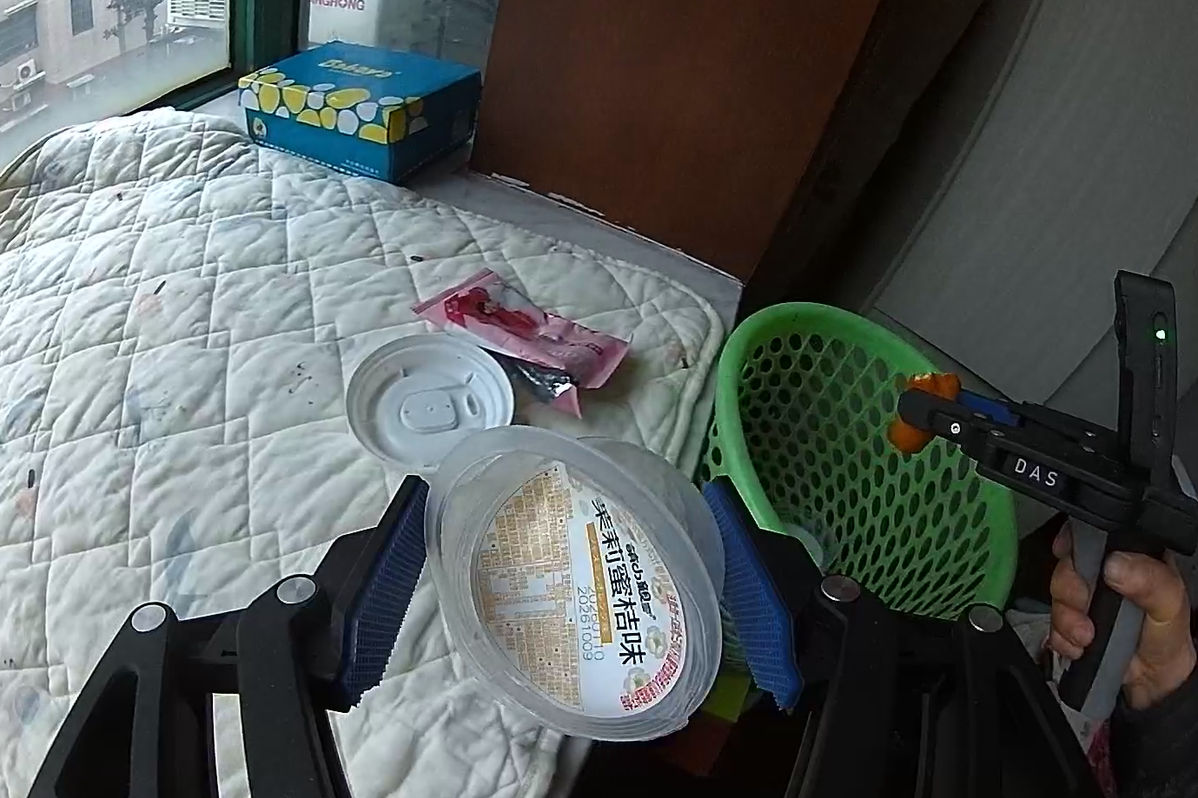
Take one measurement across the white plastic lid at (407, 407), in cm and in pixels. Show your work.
Actual size ≈ 9.4 cm
Edges: (357, 439), (491, 356)
Apparent size = √((491 - 357)² + (439 - 356)²) = 158 px
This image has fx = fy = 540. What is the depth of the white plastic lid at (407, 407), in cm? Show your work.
Distance from the camera = focal length × actual size / apparent size = 540 × 9.4 / 158 = 32.1 cm
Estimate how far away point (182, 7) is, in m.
0.474
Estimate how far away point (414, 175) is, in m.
0.492
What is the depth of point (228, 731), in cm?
16.0
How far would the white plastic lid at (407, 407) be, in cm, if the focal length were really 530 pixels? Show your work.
Distance from the camera = focal length × actual size / apparent size = 530 × 9.4 / 158 = 31.5 cm
